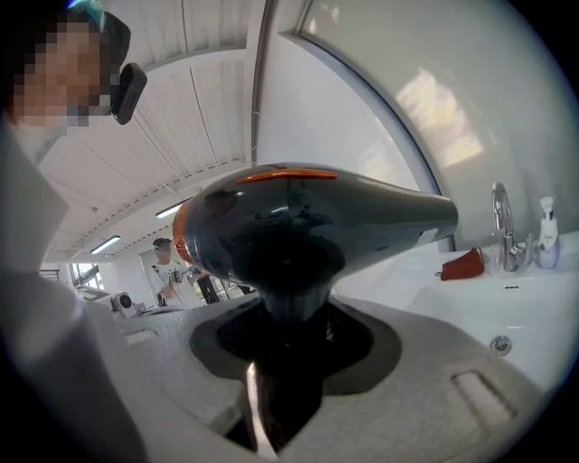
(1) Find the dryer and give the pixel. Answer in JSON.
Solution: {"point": [312, 222]}
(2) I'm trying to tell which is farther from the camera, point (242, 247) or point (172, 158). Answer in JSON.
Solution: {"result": "point (172, 158)"}
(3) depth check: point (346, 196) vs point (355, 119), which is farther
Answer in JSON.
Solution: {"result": "point (355, 119)"}
